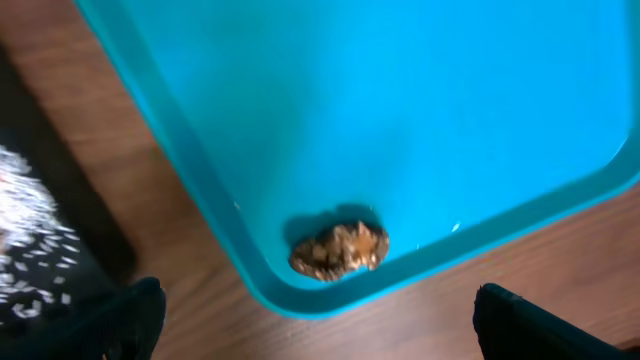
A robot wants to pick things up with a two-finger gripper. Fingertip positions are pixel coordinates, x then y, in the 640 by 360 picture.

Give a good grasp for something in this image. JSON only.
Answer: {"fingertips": [[329, 199], [347, 284]]}

